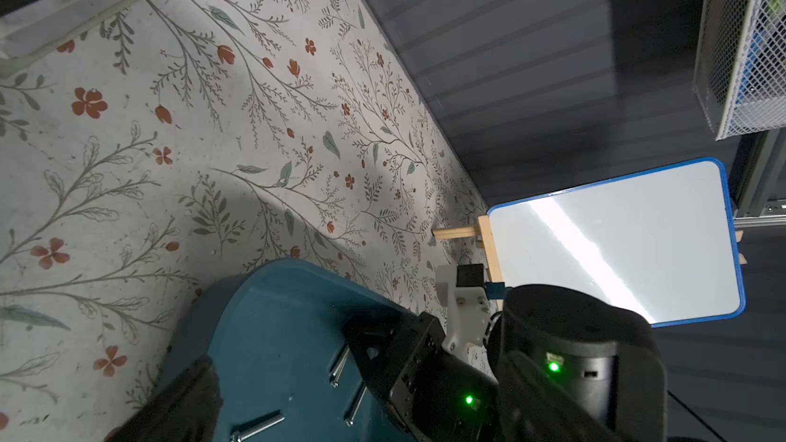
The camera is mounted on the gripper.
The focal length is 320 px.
- In gripper terms, how much left/right and up/down until the tool tip points at the thin screw at (238, 435)?
A. 7.7 cm to the right / 14.3 cm up
B. 7.7 cm to the right / 14.3 cm down
C. 7.7 cm to the left / 14.3 cm up
D. 7.7 cm to the left / 14.3 cm down
- D.
- Depth to the thin screw at (238, 435), please.
A. 21.0 cm
B. 13.6 cm
- A.
